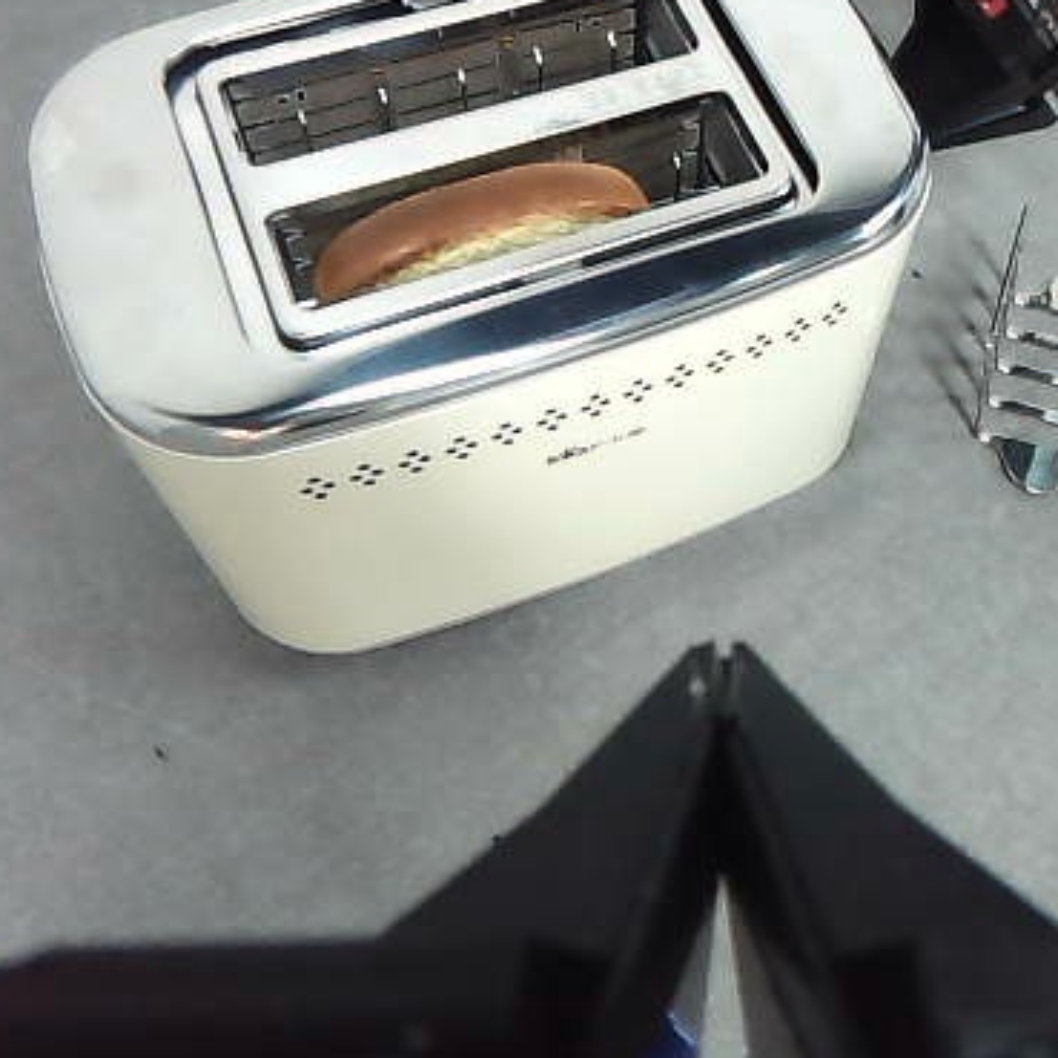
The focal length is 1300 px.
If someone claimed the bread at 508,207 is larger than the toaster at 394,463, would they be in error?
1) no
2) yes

2

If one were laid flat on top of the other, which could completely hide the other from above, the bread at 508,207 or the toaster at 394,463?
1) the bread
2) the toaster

2

